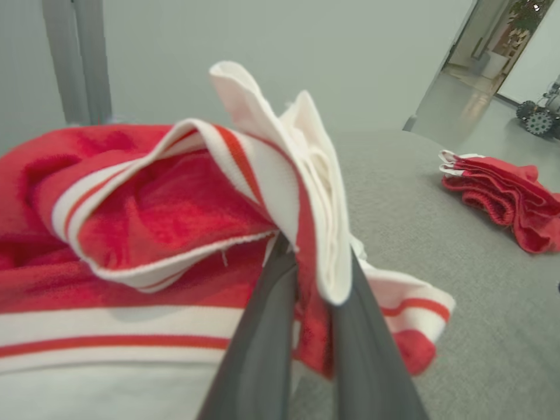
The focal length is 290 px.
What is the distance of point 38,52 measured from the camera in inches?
16.12

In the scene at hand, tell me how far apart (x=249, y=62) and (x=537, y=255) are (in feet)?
1.927

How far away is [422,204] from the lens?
30.8 centimetres

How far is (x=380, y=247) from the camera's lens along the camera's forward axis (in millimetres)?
231

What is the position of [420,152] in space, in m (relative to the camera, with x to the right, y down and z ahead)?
(0.225, -0.092, 0.436)

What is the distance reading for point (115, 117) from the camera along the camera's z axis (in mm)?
535

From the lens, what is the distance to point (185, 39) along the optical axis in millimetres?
506

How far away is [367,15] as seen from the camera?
65.9 cm

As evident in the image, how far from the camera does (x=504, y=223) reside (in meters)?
0.282

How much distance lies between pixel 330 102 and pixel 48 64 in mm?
610

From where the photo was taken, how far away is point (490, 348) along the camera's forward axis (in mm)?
184

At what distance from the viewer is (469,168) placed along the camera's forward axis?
302mm

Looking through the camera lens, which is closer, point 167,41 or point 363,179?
point 363,179

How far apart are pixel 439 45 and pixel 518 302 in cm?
93.2

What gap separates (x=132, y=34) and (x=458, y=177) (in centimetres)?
53.2

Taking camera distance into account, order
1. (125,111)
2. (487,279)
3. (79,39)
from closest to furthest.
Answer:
(487,279) → (79,39) → (125,111)

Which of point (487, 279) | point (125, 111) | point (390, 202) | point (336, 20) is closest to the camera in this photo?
point (487, 279)

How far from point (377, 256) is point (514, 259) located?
0.178 meters

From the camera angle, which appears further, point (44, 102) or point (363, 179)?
point (44, 102)

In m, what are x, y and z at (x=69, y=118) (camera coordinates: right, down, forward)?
(-0.352, -0.154, 0.490)

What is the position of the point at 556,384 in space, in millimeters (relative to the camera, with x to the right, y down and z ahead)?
(191, 122, 177)

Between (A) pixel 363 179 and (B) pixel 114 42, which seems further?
(B) pixel 114 42
